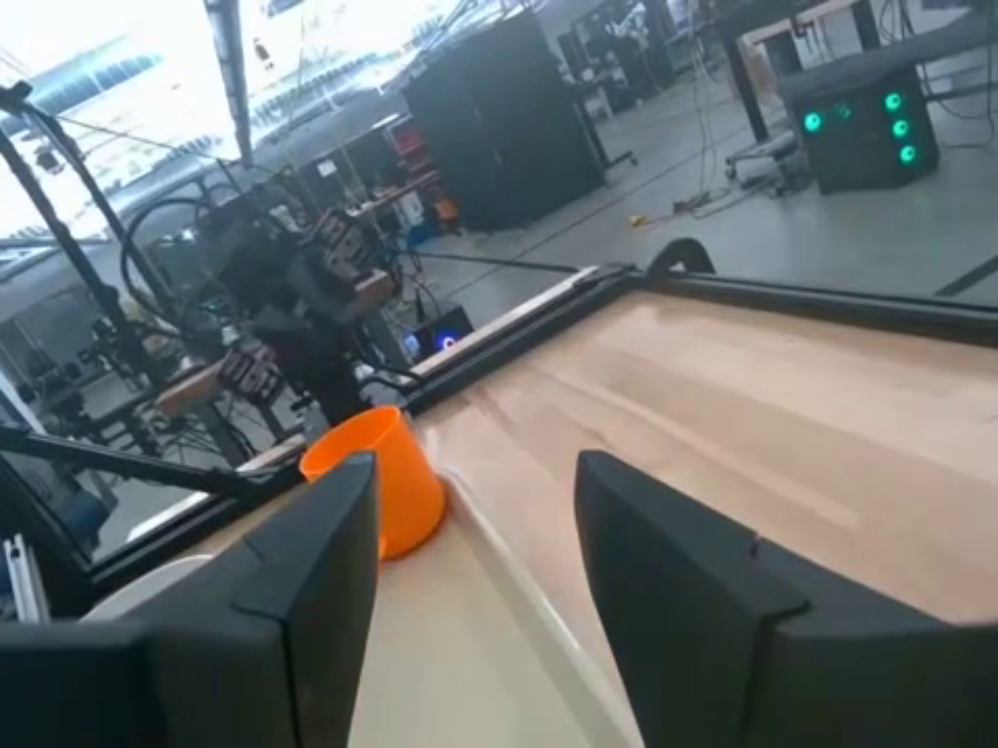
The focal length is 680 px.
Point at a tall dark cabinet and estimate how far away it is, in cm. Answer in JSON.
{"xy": [489, 125], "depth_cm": 491.7}
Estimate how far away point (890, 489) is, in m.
0.34
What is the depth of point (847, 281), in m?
2.42
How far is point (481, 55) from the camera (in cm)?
479.9
